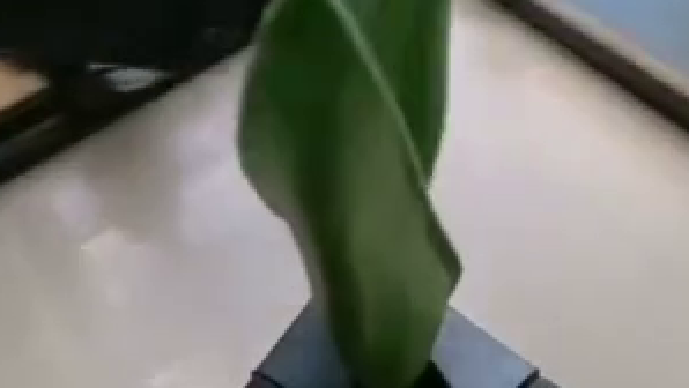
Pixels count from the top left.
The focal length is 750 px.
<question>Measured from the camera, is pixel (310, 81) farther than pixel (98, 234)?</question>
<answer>No.</answer>
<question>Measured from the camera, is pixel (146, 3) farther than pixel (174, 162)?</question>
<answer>No.</answer>
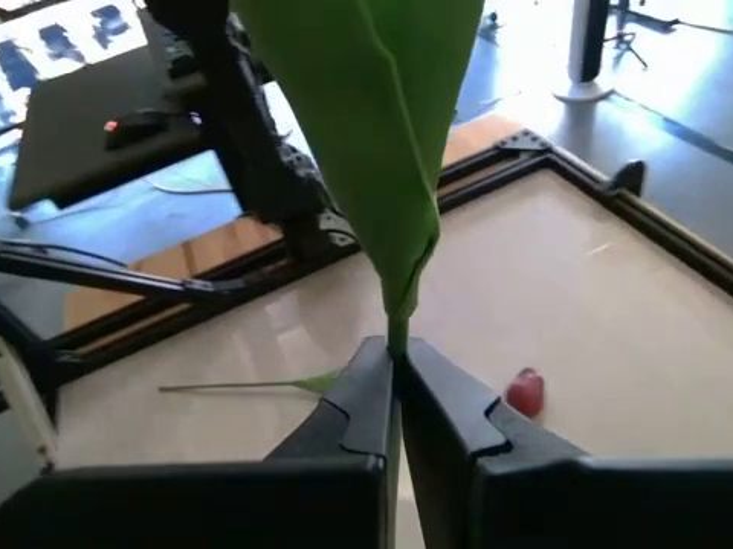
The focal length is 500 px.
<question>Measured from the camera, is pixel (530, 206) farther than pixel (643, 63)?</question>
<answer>No.</answer>
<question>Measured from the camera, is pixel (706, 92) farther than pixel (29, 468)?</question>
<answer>Yes.</answer>
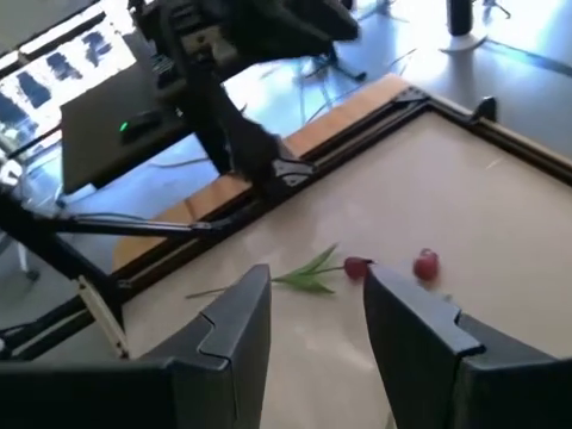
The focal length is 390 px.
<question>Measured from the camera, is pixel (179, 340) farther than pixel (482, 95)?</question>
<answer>No.</answer>
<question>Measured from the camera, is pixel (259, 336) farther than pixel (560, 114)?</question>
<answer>No.</answer>
